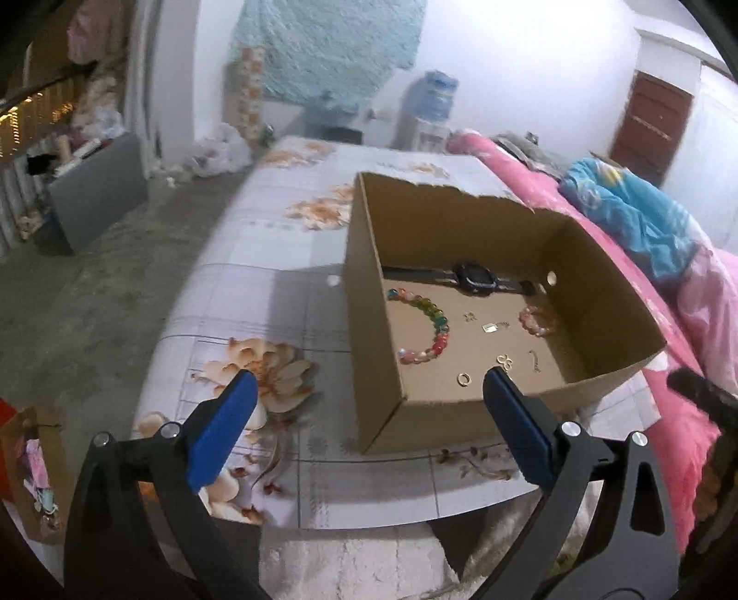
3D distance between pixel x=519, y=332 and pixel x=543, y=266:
5 in
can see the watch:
true
